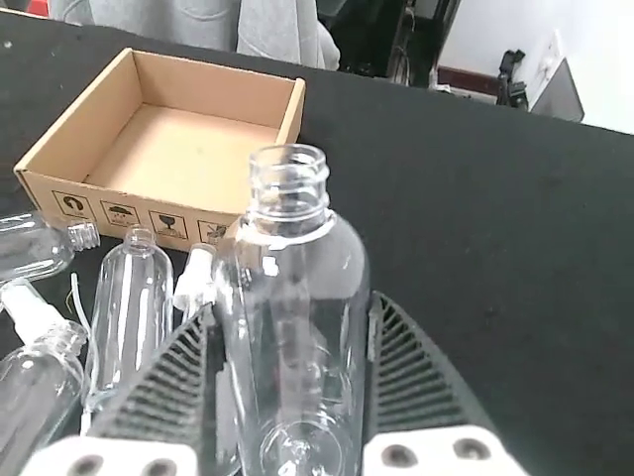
Checking the bottle @ 292,297 against the box @ 119,206, the one with less depth is the bottle.
The range from the camera to point 105,44 is 0.456 meters.
The distance from the camera to point 57,422 is 0.226 meters.
The range from the camera to point 95,219 is 0.297 meters.
The straight-line distance between the bottle @ 292,297 and the box @ 119,206 is 0.210 meters.
The straight-line distance between point 449,294 and point 239,183 is 0.175 meters.
